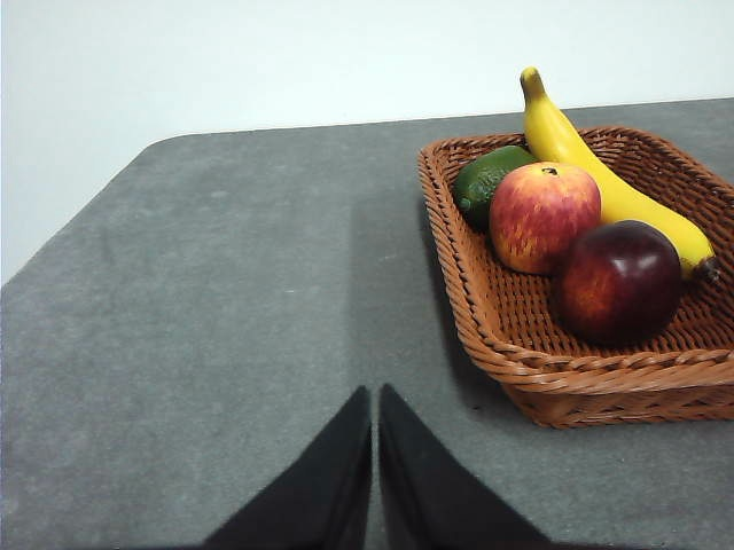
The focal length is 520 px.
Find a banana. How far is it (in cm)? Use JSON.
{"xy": [554, 140], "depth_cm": 39.4}
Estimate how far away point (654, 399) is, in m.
0.232
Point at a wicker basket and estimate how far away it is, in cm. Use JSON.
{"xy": [567, 383], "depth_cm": 20.5}
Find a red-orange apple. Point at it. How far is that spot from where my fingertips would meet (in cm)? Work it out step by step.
Where the fingertips would meet: pixel (379, 400), depth ≈ 12.3 cm
Red-orange apple: pixel (546, 203), depth ≈ 31.6 cm
Forward = object depth - fingertip depth = 31.6 - 12.3 = 19.3 cm
Right of the fingertips ≈ 10.2 cm
Down from the fingertips ≈ -7.4 cm
Distance = √(forward² + right² + down²) = √(19.3² + 10.2² + (-7.4)²) = 23.0 cm
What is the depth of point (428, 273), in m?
0.382
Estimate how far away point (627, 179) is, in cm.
43.2
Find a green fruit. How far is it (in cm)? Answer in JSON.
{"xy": [477, 180], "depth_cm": 38.6}
